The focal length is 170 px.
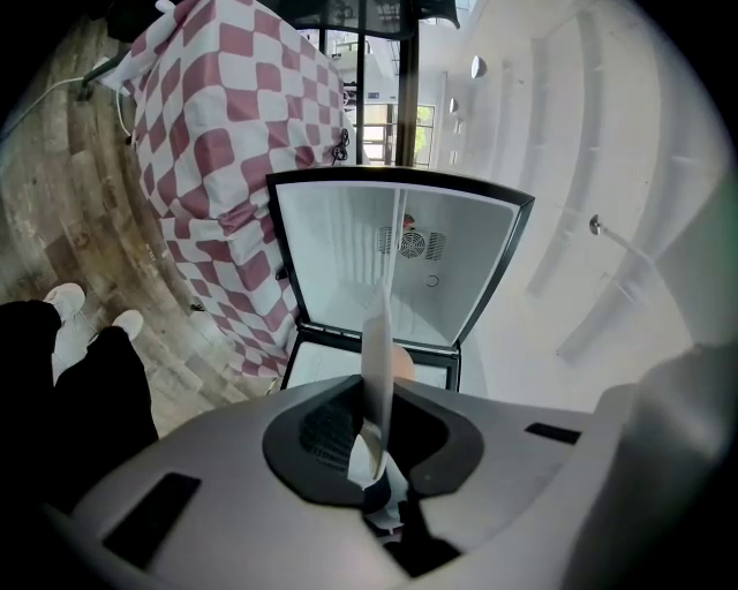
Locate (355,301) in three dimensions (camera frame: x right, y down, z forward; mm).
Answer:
(-40, 26, 561)

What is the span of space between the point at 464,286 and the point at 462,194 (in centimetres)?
23.1

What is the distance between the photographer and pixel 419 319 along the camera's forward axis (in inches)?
19.75

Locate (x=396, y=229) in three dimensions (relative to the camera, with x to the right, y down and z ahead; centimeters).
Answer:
(5.6, -12.8, 33.7)

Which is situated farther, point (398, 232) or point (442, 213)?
point (442, 213)

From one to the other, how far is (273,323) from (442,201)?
0.530 m

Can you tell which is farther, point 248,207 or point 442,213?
point 442,213

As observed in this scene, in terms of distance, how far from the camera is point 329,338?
0.462 meters

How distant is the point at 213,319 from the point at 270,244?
385mm

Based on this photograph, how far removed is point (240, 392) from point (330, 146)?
1.673 metres

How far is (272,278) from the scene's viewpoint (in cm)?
37.5

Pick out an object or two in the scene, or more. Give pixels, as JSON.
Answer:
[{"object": "fridge", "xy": [392, 271]}, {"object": "plate", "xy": [377, 357]}]

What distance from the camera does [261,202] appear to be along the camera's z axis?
289mm

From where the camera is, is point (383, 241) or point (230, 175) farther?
point (383, 241)

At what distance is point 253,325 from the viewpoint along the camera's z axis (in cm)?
40.6

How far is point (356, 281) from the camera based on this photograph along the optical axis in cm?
63.1

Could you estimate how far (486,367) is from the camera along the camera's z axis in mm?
1779

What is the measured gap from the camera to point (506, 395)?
57.88 inches
